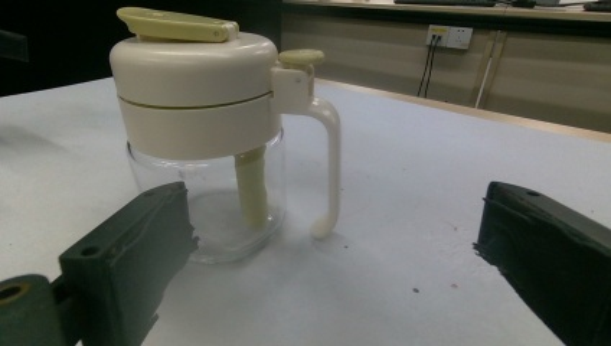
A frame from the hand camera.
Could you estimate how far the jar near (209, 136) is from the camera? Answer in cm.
13.6

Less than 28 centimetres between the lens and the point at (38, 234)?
Yes

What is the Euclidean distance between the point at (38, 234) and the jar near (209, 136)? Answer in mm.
155

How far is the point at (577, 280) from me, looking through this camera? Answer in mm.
64

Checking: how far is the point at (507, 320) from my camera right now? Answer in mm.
150

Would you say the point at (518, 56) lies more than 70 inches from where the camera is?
No

